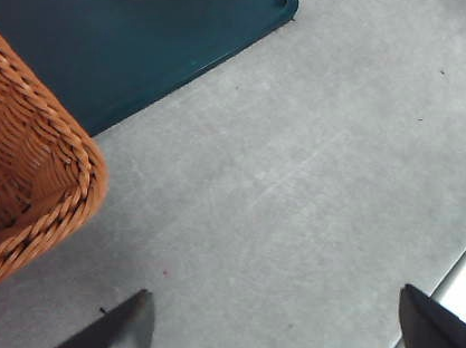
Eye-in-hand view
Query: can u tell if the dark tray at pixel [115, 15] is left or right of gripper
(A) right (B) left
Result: B
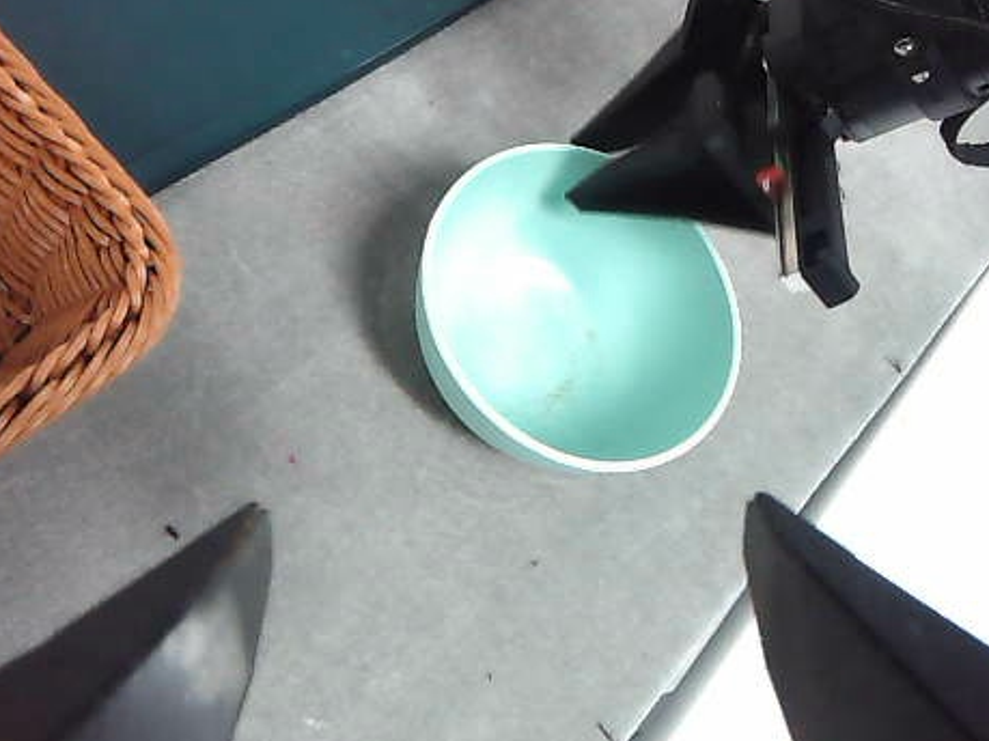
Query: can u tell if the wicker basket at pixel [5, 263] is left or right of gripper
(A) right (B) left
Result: B
